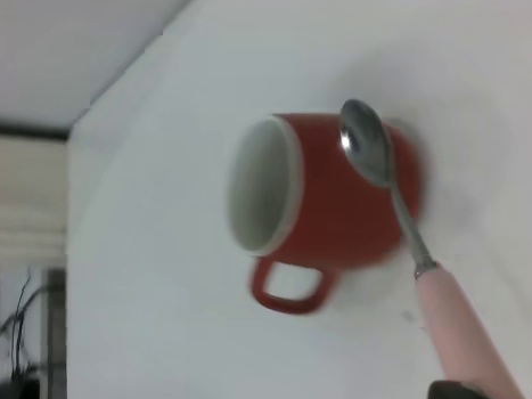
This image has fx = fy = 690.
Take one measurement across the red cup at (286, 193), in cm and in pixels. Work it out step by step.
Real size ~ 9.5 cm
Edges: (246, 134), (340, 271)
Size in pixels = sqrt((340 - 246)**2 + (271 - 134)**2) = 166 px
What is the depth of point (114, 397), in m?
0.79
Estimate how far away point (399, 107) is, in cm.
41.3
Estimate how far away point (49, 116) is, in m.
0.95
